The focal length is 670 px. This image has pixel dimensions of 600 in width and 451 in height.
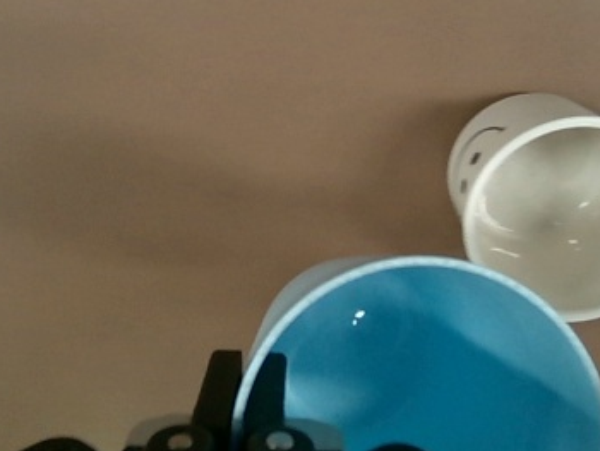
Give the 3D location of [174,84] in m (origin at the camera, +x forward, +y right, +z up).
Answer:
(0.362, -0.070, 0.078)

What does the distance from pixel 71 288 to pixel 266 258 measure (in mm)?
122

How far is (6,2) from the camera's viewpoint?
34.8 centimetres

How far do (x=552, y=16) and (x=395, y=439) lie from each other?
24.6 centimetres

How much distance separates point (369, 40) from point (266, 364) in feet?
0.78

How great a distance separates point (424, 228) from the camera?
38.2 centimetres

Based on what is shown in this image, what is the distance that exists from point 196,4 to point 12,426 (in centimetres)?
29.6

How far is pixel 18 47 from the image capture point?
0.36m

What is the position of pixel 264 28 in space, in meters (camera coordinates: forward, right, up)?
(0.349, -0.019, 0.106)

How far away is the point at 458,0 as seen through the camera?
34.0 cm

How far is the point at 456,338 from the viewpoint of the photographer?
0.19 meters

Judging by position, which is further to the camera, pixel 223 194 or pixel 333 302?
pixel 223 194

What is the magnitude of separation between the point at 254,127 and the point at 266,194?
0.04 m

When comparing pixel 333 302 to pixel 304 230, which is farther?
pixel 304 230

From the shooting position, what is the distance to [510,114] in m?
0.32

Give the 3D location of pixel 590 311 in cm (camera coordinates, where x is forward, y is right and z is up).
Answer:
(32.1, 13.7, -4.0)

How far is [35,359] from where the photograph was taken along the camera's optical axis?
424 millimetres

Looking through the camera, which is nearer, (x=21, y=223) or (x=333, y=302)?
(x=333, y=302)

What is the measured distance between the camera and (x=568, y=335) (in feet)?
0.48

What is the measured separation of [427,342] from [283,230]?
19.5 centimetres

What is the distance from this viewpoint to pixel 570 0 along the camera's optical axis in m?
0.34
